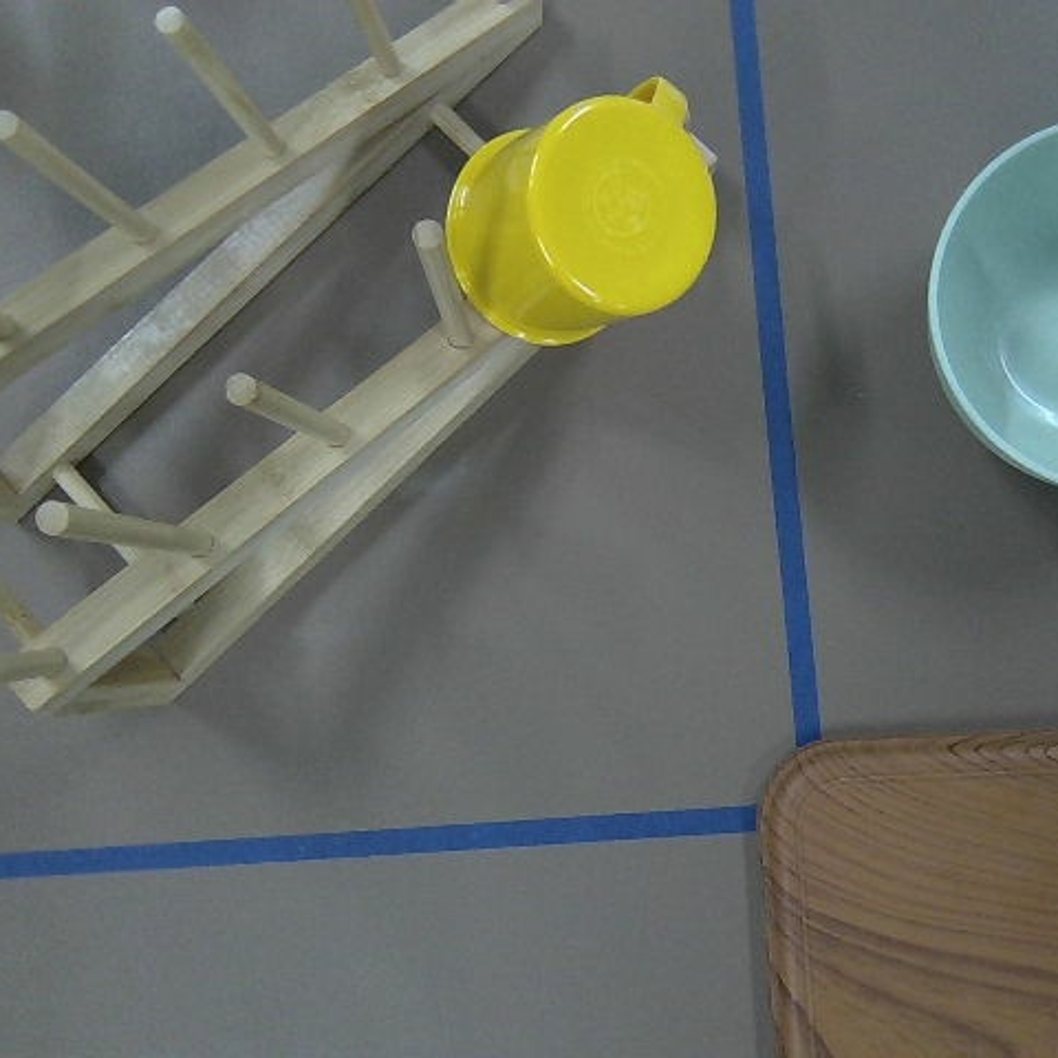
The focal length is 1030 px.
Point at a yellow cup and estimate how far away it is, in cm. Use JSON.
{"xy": [583, 210], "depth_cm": 31.2}
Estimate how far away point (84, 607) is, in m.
0.329
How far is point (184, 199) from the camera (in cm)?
37.3
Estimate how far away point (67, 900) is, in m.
0.415
